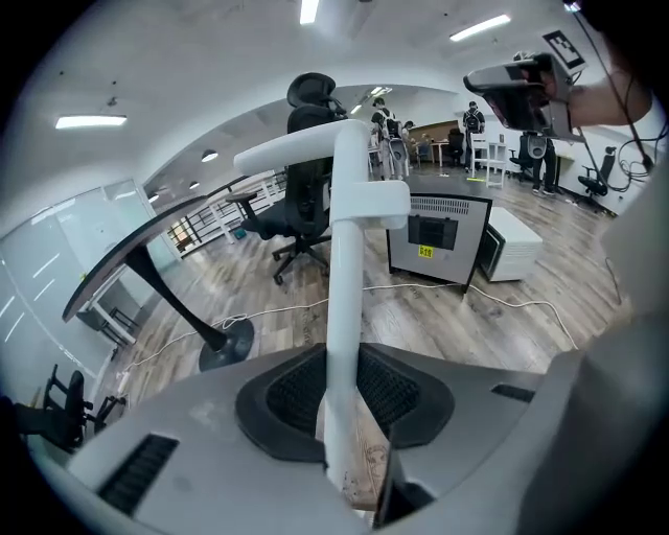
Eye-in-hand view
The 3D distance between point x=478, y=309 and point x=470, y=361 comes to 26 cm.
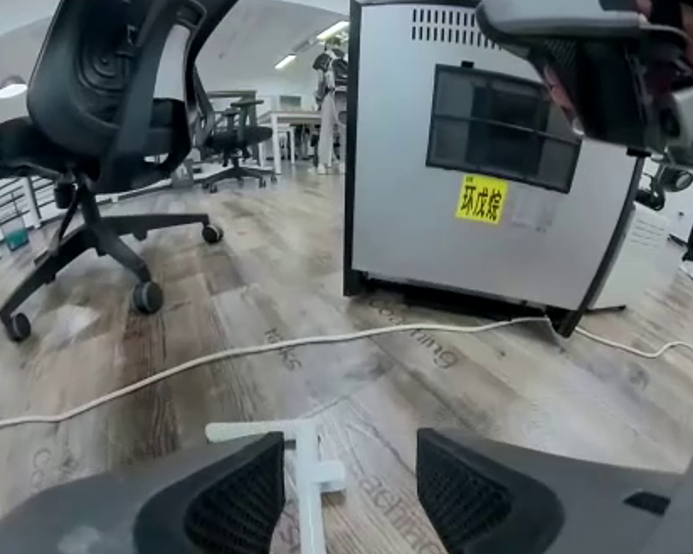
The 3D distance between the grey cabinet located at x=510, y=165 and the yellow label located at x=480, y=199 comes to 6 cm.
